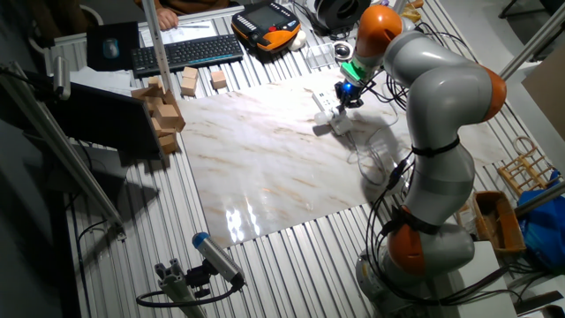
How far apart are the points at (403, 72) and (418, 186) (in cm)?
28.5
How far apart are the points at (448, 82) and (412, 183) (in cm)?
26.2
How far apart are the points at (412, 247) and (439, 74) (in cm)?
40.3
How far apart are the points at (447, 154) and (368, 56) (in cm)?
46.5
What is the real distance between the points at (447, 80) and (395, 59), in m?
0.209
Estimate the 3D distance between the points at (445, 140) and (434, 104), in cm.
8.7
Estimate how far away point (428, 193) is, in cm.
92.5
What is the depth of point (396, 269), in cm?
98.4
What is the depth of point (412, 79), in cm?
99.3
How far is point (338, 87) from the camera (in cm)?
145.1
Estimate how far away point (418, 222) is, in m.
0.940
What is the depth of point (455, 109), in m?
0.835
